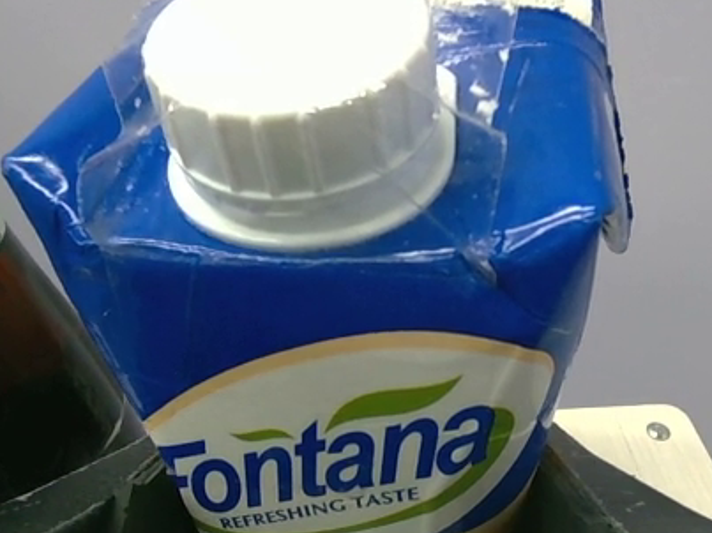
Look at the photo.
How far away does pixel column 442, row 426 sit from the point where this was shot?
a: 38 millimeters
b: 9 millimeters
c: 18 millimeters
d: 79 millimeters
d: 79 millimeters

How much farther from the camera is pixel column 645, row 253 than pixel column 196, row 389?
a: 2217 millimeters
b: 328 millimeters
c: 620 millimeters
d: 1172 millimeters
b: 328 millimeters

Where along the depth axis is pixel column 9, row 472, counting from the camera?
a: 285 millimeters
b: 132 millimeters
b: 132 millimeters

